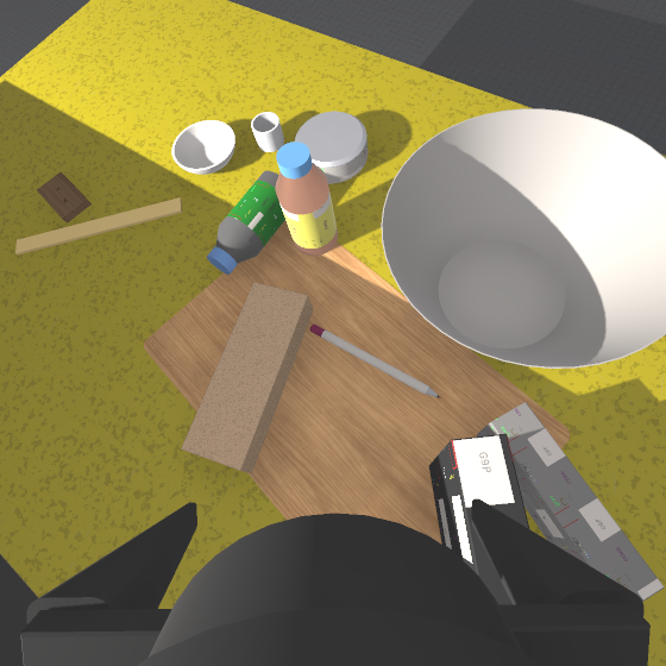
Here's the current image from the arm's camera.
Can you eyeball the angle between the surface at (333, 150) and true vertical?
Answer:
90°.
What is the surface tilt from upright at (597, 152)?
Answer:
24°.
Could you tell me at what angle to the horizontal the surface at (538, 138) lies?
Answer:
66°.
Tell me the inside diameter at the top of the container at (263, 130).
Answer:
30 mm.
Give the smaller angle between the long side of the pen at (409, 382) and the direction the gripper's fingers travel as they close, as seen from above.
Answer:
33°.
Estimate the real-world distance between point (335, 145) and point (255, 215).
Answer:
131 mm.
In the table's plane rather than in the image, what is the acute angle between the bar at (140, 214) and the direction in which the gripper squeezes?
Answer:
11°.
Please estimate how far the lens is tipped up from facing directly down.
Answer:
23°.
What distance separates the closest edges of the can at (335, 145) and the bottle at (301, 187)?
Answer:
47 mm.
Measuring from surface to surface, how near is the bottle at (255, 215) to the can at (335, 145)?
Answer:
42 mm.
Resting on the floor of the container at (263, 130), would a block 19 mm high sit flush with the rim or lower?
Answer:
Yes.
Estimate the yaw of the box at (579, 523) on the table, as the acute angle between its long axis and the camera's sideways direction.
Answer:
62°.
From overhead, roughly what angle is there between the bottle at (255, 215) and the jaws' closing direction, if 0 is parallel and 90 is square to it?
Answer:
56°.
